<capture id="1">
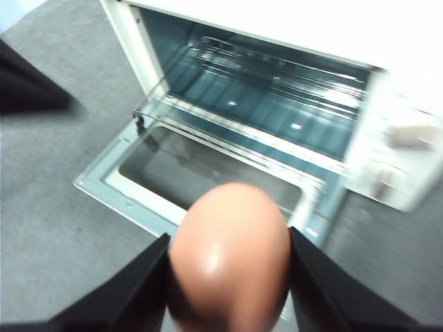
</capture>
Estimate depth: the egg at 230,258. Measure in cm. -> 9 cm
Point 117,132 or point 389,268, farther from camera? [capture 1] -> point 117,132
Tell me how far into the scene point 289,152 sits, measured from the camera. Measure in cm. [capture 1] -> 37 cm
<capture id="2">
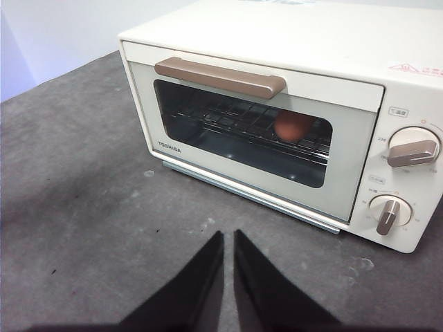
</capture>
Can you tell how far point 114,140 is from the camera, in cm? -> 55 cm
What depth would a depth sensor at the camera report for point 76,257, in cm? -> 36 cm
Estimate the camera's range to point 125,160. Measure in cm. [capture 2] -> 50 cm
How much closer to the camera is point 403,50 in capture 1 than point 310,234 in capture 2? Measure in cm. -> 16 cm
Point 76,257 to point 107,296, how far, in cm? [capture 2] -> 7 cm
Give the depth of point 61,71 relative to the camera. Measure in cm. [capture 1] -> 57 cm
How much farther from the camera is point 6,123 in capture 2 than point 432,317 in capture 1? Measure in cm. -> 31 cm
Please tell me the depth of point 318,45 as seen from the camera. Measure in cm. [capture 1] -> 24 cm
